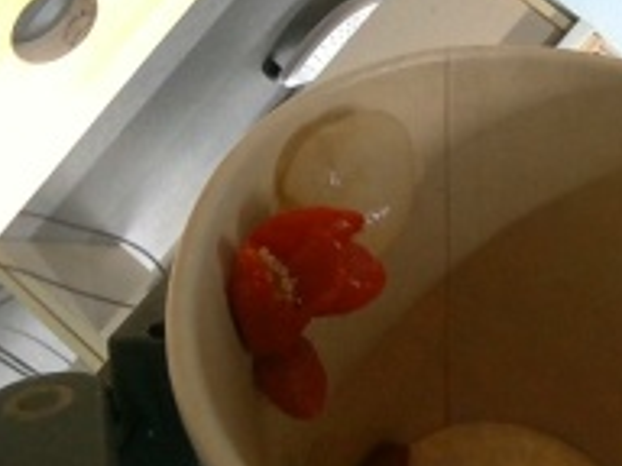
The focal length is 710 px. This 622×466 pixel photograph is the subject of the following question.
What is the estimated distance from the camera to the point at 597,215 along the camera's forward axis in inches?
4.45

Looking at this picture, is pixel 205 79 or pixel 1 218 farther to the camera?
pixel 205 79

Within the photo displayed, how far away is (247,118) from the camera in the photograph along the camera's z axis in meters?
2.142

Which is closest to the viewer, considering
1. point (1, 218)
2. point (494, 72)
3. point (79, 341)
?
point (494, 72)

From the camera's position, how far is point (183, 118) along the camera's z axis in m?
1.867

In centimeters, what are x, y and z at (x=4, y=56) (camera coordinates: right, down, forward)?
(-14.6, -8.6, 37.2)

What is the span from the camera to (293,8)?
6.147 feet

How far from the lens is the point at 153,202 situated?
2.083 m

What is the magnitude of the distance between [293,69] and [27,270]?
0.826m

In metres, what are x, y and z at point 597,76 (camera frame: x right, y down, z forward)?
(0.041, -0.023, 0.096)

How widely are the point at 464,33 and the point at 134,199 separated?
3.324 ft

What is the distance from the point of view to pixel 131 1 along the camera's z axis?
41.0 cm

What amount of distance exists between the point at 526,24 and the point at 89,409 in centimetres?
146.1

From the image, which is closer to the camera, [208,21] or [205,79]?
[208,21]

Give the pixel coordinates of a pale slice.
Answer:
(345, 163)

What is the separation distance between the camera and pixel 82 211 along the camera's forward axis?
183.7 cm

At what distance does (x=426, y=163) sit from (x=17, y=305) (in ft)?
6.084

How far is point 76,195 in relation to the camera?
69.40 inches
